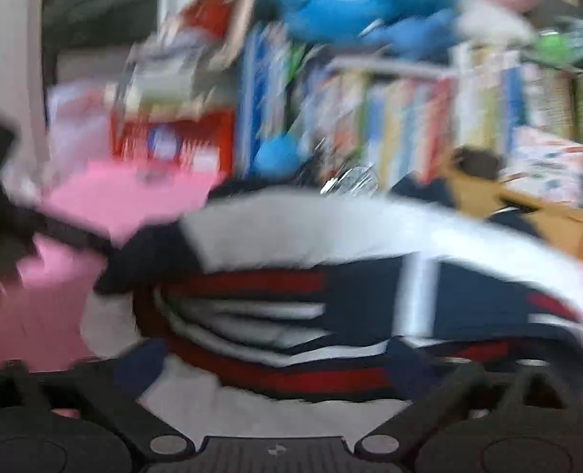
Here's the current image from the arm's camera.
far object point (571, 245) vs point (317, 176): point (317, 176)
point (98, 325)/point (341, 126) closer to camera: point (98, 325)
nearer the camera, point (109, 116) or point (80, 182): point (80, 182)
